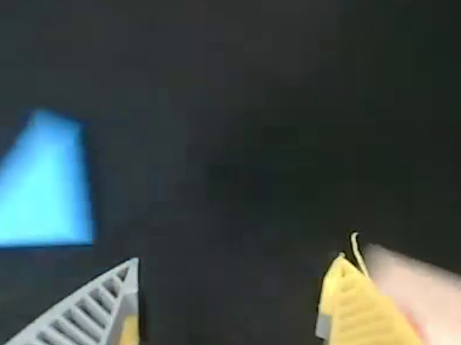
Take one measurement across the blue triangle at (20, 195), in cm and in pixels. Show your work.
True span ~ 3.2 cm
Endpoints: (18, 135), (22, 246)
Span in pixels = sqrt((22 - 18)**2 + (246 - 135)**2) = 111 px
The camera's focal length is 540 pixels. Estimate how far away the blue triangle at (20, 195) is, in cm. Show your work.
Distance = focal length * true span / span in pixels = 540 * 3.2 / 111 = 15.6 cm
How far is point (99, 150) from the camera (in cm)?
15.0
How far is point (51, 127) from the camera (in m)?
0.15
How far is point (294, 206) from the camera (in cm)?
15.5
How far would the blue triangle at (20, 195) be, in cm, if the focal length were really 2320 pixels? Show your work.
Distance = focal length * true span / span in pixels = 2320 * 3.2 / 111 = 66.9 cm
